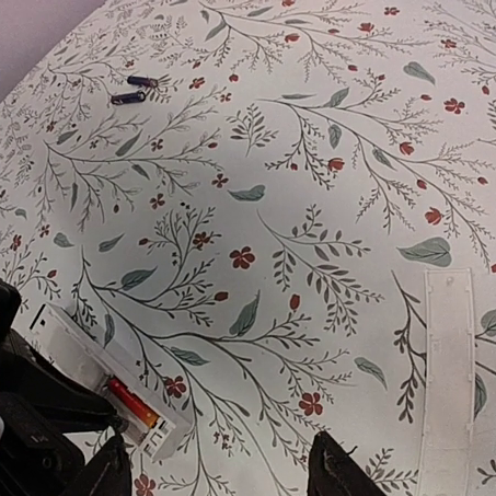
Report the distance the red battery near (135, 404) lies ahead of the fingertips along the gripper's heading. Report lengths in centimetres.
Approximately 10 centimetres.

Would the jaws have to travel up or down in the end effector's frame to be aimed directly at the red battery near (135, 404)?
Down.

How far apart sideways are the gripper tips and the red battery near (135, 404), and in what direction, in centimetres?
5 centimetres left.

